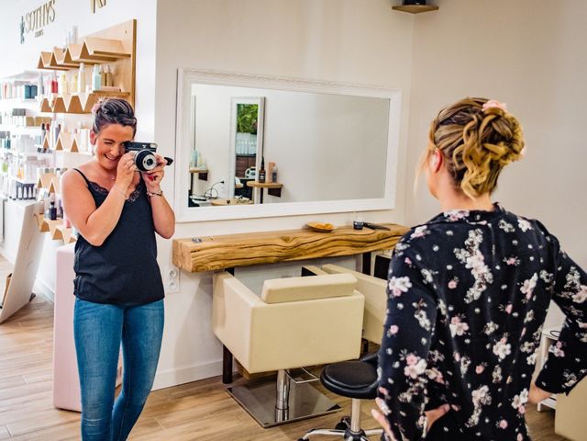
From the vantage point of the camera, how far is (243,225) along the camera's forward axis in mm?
3594

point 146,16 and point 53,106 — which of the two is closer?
point 146,16

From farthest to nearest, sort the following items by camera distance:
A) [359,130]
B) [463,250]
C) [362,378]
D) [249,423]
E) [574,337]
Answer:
[359,130] > [249,423] > [362,378] > [574,337] > [463,250]

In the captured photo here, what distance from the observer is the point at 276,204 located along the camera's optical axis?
3730 mm

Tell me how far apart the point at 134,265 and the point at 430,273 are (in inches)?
52.7

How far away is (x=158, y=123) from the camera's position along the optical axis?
3217 millimetres

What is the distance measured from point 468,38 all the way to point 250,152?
57.2 inches

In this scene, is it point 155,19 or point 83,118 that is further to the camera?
point 83,118

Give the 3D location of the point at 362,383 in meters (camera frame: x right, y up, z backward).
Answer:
(0.26, -0.62, -2.40)

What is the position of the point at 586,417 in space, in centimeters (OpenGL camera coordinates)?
(128, -86, -276)

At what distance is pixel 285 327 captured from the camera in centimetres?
291

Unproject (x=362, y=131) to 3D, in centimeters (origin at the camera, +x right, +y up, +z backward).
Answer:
(45, 57, -410)

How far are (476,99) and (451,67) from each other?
108 inches

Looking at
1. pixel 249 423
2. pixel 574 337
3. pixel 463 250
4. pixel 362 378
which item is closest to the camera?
pixel 463 250

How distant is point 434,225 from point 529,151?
2.48 metres

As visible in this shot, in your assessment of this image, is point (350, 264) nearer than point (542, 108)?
No

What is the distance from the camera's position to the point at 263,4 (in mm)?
3467

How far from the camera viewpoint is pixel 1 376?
3.52m

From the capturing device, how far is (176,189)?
10.9 ft

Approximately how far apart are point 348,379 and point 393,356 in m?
1.31

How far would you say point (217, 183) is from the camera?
349cm

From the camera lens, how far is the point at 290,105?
3.71 m

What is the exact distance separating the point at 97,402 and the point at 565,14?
2.84m
